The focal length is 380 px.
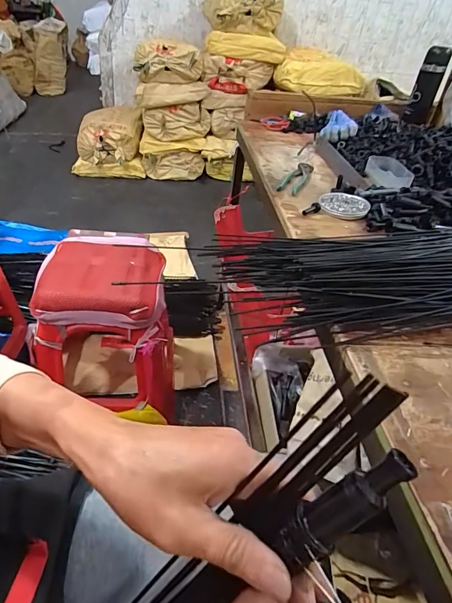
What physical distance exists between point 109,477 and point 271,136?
3.184 ft

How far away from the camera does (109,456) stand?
23.5cm

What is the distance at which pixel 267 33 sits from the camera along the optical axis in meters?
1.89

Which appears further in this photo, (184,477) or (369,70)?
(369,70)

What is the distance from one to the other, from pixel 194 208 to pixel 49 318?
54.10 inches

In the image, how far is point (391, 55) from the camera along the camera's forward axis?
7.019 feet

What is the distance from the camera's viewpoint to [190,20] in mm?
2019

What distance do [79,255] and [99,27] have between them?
2.08m

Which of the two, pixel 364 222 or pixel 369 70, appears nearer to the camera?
pixel 364 222

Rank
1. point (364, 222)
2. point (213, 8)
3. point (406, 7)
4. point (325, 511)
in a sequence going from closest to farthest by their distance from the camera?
point (325, 511) < point (364, 222) < point (213, 8) < point (406, 7)

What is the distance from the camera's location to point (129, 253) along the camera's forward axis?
38.17 inches

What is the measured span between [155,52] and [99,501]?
6.898 ft

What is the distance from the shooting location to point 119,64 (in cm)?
223.5

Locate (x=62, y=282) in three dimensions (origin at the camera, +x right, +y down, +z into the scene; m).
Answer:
(-0.394, -0.052, 0.884)

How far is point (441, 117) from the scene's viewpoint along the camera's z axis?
108.0cm

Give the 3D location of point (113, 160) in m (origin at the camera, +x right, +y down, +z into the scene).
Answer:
(-0.668, -0.847, 2.119)

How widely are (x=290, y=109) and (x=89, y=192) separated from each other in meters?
1.31

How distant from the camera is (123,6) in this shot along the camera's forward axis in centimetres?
200.0

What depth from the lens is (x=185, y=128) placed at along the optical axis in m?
2.10

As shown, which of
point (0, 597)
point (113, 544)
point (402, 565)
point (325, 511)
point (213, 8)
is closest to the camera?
point (325, 511)

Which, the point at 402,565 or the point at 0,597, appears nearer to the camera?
the point at 0,597

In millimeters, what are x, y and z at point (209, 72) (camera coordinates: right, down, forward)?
(-91, -1244, 1918)

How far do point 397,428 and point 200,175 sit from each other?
2.08 metres
